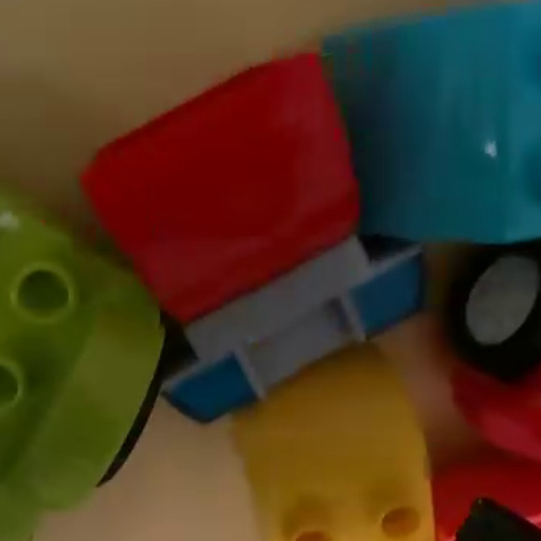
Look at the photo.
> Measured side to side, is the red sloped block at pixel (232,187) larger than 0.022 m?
Yes
